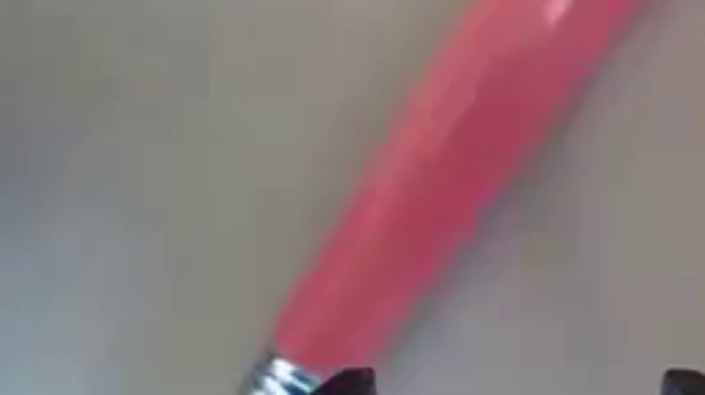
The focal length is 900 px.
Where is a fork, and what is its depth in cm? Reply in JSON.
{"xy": [515, 81], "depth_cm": 12.8}
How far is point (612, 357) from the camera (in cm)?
13.8
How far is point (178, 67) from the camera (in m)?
0.135
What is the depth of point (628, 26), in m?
0.129
